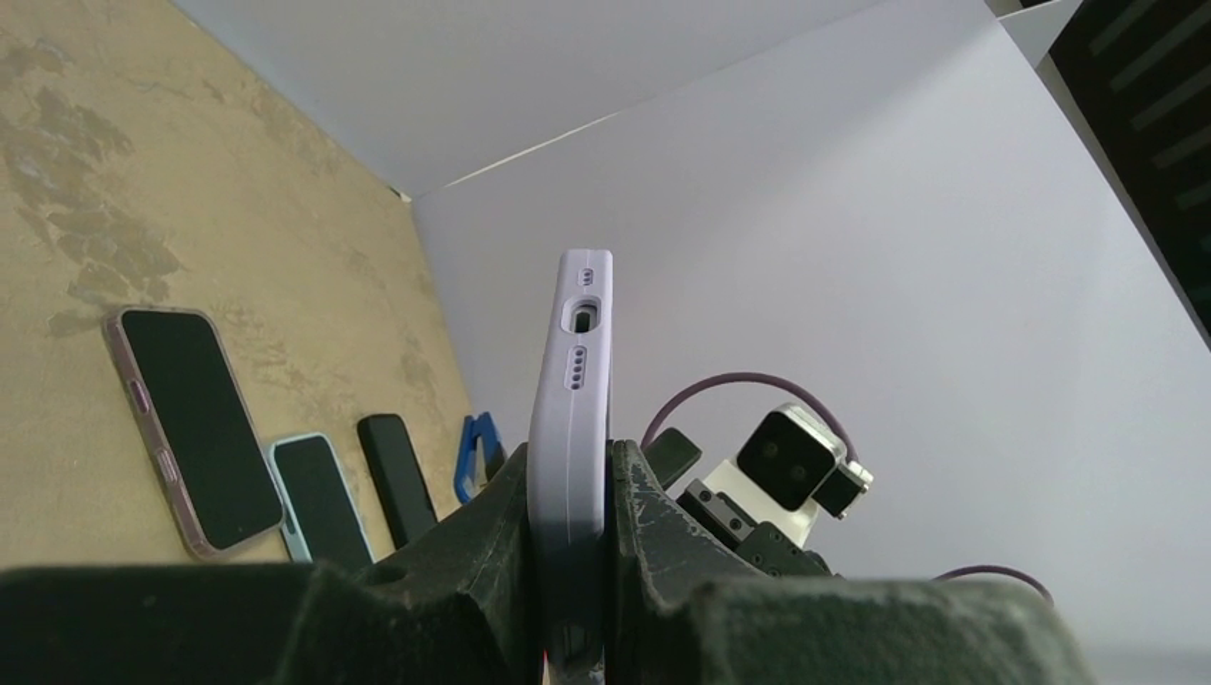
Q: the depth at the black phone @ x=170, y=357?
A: About 0.35 meters.
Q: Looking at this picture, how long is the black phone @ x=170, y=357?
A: About 0.15 meters.
